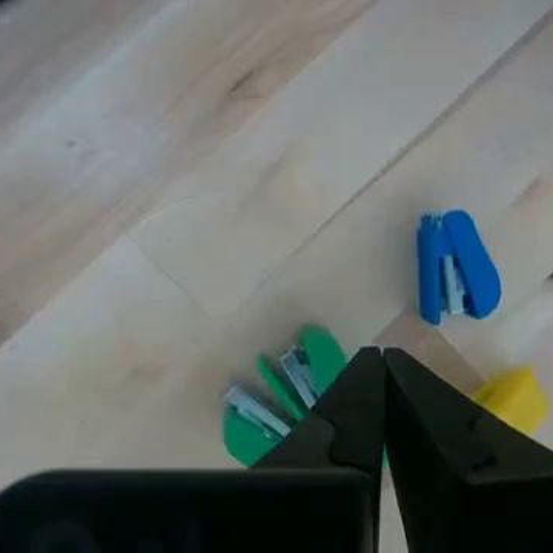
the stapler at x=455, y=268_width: 1.0 inches
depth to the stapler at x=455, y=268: 6.8 inches
